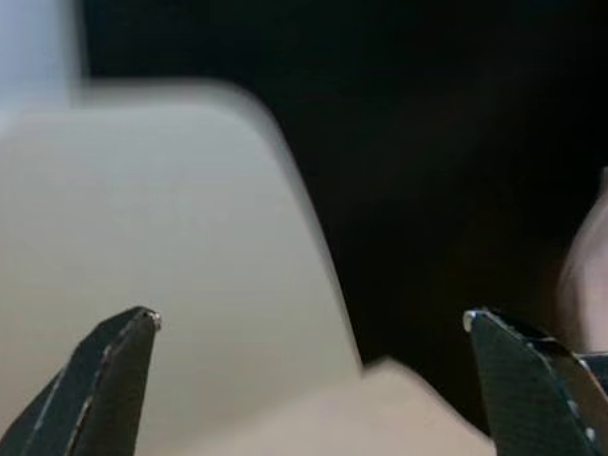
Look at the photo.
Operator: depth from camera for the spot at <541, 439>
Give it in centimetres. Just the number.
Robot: 8.1
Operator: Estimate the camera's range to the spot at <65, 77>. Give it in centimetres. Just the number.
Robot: 39.8
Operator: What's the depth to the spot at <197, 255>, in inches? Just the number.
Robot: 15.5
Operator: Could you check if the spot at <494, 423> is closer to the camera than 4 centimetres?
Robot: No
